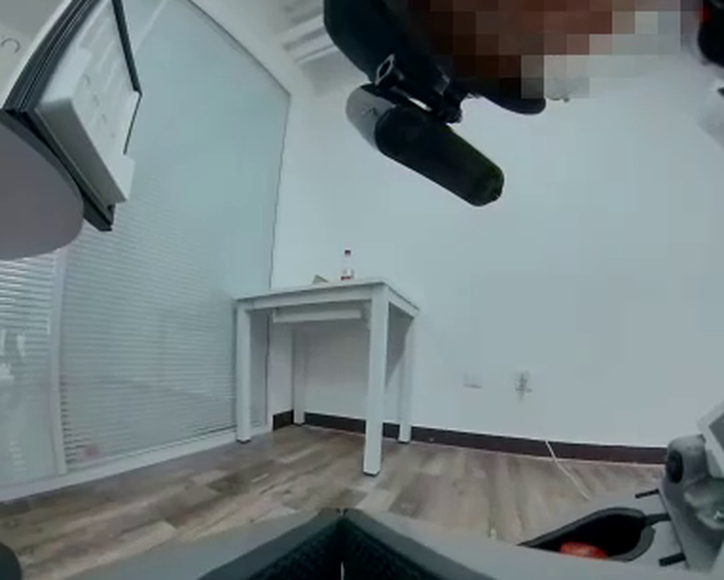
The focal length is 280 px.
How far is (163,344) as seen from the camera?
1014mm

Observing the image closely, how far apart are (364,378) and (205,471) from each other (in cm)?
100.9

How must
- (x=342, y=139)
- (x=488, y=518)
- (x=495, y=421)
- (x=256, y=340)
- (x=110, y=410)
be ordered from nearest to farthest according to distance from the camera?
(x=488, y=518), (x=110, y=410), (x=495, y=421), (x=256, y=340), (x=342, y=139)

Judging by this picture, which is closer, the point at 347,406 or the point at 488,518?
the point at 488,518

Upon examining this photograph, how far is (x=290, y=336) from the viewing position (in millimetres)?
1796

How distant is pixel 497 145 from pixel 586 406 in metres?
1.531

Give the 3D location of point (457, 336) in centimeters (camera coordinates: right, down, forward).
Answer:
(50.9, 23.2, 147.6)

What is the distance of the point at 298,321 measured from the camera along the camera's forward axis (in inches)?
50.39

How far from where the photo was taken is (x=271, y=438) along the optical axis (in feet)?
4.299

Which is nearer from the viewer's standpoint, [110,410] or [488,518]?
[488,518]

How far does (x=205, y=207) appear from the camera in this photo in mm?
1305

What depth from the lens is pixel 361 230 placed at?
1772mm

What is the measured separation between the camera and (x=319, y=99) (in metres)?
2.196

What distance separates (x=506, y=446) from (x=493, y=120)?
1.903 metres

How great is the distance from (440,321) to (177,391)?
4.397 ft

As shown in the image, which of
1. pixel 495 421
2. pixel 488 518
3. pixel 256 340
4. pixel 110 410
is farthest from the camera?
pixel 256 340

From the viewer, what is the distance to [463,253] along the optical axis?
156.8 centimetres

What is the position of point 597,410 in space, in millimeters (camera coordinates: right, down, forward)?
(1226, 534, 1159)

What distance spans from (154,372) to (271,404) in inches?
29.74

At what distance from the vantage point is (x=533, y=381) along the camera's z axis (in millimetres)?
1301

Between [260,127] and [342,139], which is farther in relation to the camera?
[342,139]

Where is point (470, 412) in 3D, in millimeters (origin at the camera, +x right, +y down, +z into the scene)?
(584, 614, 1359)

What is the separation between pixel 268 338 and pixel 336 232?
77.5 centimetres
